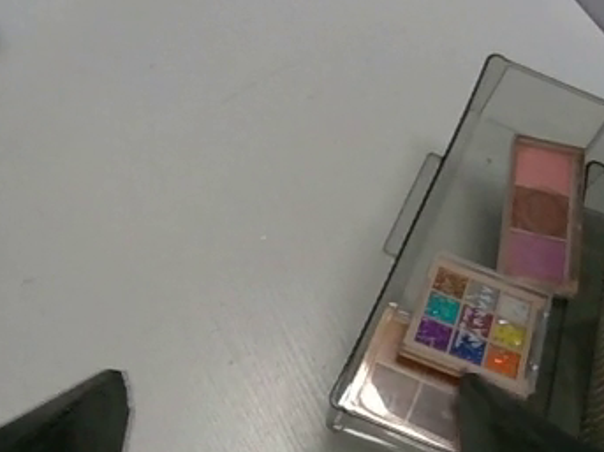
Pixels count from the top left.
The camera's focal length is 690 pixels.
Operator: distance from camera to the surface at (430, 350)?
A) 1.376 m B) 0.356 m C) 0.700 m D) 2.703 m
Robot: B
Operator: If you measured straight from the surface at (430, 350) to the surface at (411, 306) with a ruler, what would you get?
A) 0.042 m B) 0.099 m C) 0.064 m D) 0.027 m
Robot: A
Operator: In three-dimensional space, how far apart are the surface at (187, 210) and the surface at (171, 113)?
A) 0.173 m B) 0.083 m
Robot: B
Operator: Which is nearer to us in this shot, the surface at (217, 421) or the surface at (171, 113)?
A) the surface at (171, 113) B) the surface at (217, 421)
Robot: B
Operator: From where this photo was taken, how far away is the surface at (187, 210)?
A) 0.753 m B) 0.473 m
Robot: B
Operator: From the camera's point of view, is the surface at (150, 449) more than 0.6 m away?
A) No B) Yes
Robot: A
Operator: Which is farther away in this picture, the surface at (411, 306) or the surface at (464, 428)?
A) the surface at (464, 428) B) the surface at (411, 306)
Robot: B
